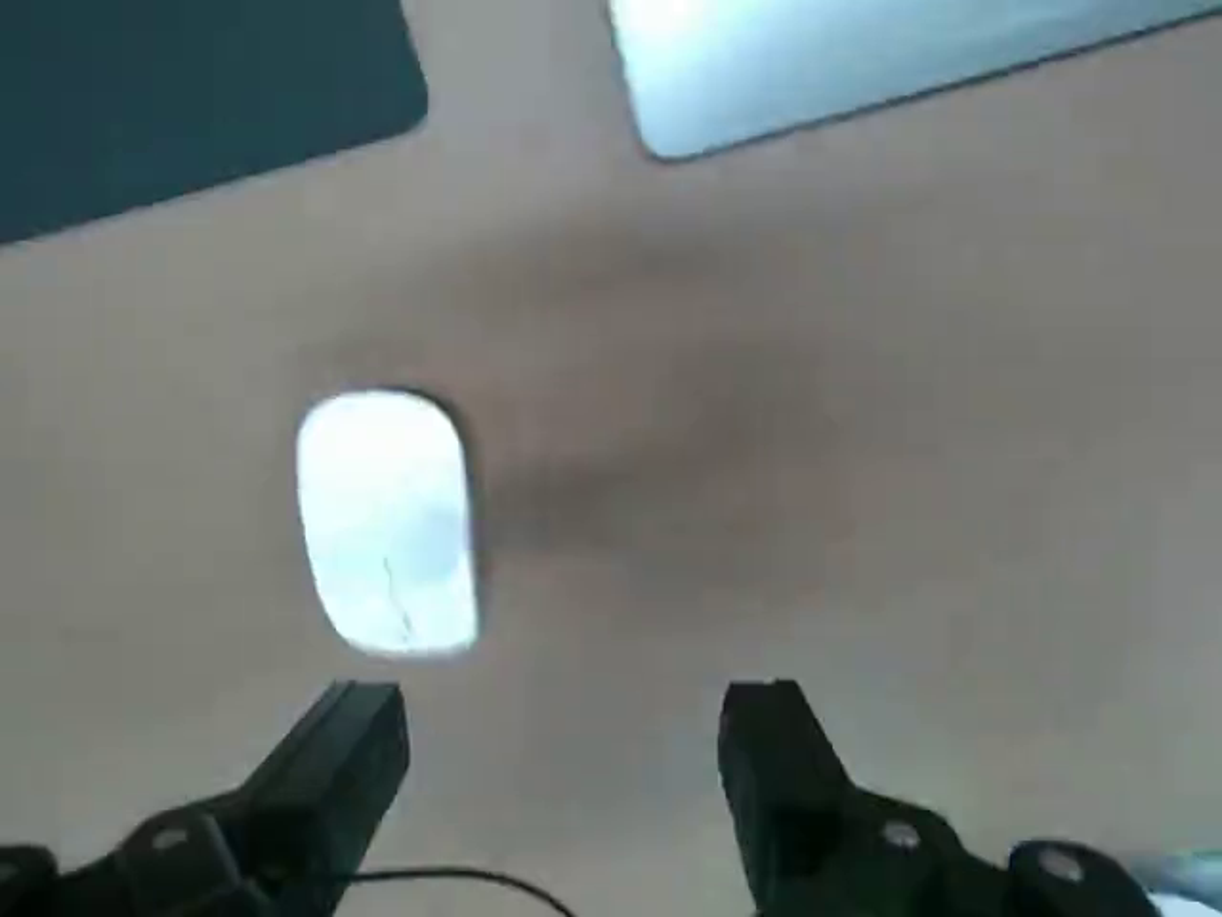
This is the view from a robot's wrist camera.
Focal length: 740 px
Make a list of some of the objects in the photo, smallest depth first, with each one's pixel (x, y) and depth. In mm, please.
silver laptop: [703, 77]; 210 mm
dark green mat: [107, 107]; 217 mm
white computer mouse: [384, 480]; 264 mm

